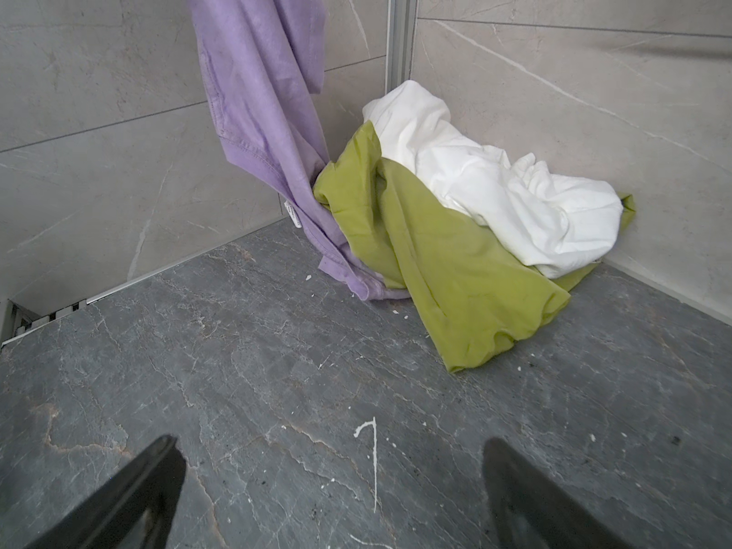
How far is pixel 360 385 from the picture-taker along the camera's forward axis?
12.44 inches

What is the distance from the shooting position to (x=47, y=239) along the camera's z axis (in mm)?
391

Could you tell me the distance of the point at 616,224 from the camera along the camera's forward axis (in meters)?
0.371

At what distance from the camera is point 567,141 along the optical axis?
0.455m

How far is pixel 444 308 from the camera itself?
324mm

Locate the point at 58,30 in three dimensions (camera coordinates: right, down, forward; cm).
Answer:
(-34.6, -25.8, 30.8)

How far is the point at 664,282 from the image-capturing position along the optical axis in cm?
43.4

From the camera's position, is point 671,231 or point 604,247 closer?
point 604,247

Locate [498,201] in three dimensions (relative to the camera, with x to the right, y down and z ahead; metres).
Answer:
(0.143, -0.076, 0.356)

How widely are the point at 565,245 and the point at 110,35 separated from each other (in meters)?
0.579

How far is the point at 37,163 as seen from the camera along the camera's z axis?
13.67 inches

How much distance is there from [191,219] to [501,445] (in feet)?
1.823

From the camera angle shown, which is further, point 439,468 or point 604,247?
point 604,247

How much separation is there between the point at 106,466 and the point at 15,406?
0.148 m

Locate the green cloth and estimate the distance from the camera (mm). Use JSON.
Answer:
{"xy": [434, 247], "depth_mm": 341}

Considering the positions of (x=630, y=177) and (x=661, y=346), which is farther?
(x=630, y=177)

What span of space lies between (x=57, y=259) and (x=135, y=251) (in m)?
0.100

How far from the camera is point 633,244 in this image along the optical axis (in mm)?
444
